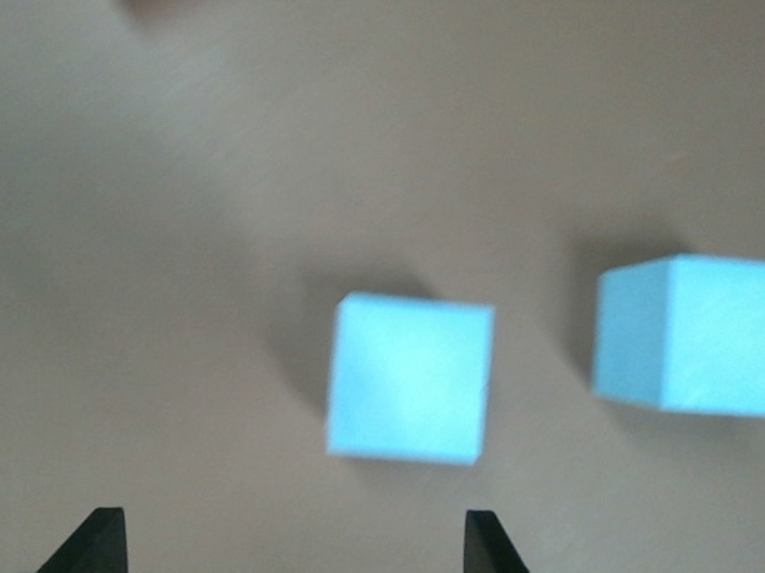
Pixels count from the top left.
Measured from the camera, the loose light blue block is 0.23m away.
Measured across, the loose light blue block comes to 0.06m.
